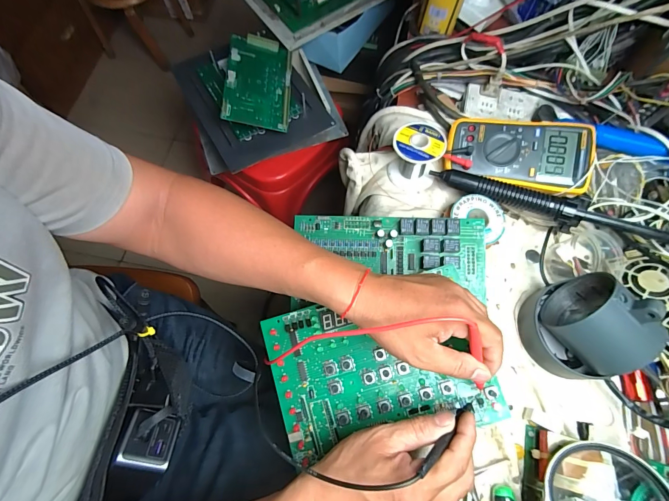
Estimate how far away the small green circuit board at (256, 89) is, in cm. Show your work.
Edges: (255, 34), (255, 127)
Actual size ≈ 17.7 cm
Apparent size = 127 - 34 = 93 px
Focal length ≈ 340 px
Distance from the camera = focal length × actual size / apparent size = 340 × 17.7 / 93 = 64.7 cm
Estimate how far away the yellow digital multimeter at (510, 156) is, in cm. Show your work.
Edges: (447, 145), (594, 162)
Actual size ≈ 19.8 cm
Apparent size = √((594 - 447)² + (162 - 145)²) = 148 px
Distance from the camera = focal length × actual size / apparent size = 340 × 19.8 / 148 = 45.5 cm
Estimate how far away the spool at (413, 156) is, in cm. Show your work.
Edges: (416, 121), (416, 192)
Actual size ≈ 9.4 cm
Apparent size = 192 - 121 = 71 px
Distance from the camera = focal length × actual size / apparent size = 340 × 9.4 / 71 = 45.0 cm
